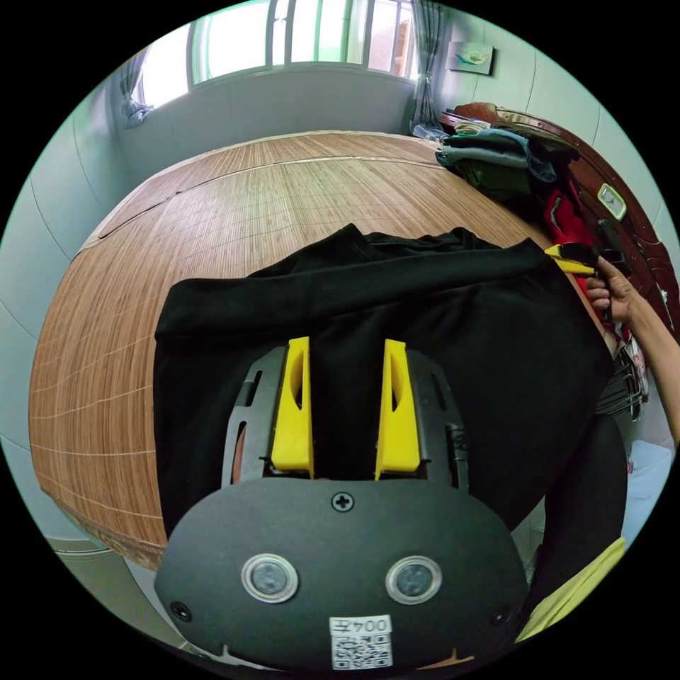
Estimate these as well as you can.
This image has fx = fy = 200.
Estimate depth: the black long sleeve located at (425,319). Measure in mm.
I'd estimate 188 mm.
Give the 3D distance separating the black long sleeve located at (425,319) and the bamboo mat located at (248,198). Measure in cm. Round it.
It's about 45 cm.
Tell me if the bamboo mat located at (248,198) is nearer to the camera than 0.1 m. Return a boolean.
false
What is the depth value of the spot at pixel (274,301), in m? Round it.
About 0.18 m from the camera.
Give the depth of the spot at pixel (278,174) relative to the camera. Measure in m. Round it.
Roughly 0.41 m from the viewpoint.
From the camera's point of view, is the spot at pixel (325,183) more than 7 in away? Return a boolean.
true
